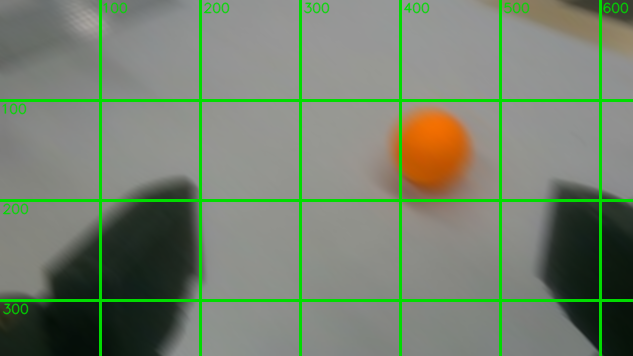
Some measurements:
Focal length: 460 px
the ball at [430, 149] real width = 1.5 inches
